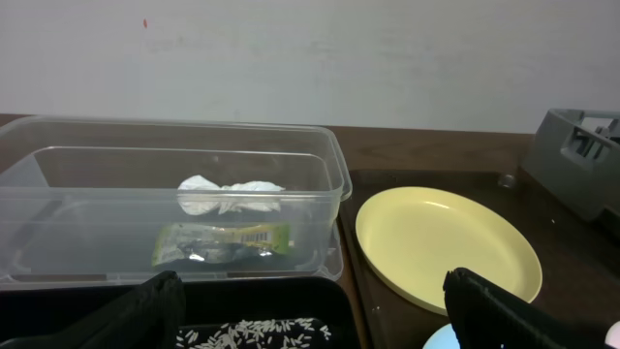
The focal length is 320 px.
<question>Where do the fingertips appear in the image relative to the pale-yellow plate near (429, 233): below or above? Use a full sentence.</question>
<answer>The fingertips appear below the pale-yellow plate near (429, 233) in the image.</answer>
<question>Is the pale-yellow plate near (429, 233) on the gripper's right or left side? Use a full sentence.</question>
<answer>Relative to my fingers, the pale-yellow plate near (429, 233) is on my right.</answer>
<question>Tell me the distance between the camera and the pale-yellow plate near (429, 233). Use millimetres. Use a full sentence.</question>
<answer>The distance from the camera to the pale-yellow plate near (429, 233) comes out to 361 millimetres.</answer>
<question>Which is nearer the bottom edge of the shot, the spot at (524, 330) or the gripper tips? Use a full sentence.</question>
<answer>The spot at (524, 330) is nearer the bottom of the shot than the gripper tips.</answer>
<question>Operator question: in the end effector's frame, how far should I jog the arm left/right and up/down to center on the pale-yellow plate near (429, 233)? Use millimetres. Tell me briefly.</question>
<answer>Shift 134 millimetres right and 146 millimetres down.</answer>
